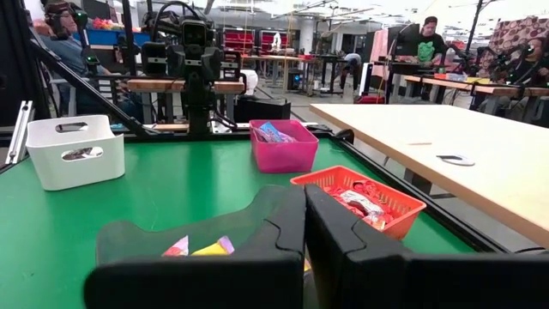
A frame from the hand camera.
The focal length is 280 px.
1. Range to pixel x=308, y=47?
4.76 meters
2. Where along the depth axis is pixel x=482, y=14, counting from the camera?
3.64 meters
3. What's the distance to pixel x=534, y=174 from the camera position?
0.57 meters
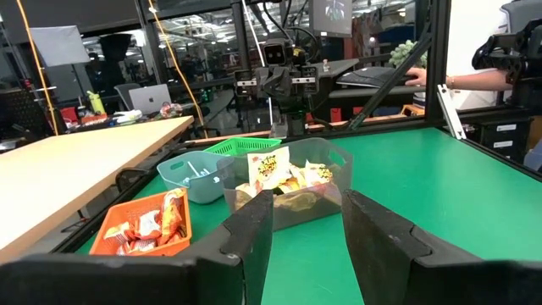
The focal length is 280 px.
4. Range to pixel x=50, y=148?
1.04 meters
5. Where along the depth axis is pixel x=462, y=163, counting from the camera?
0.51 meters
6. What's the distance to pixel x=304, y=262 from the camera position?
0.33 meters
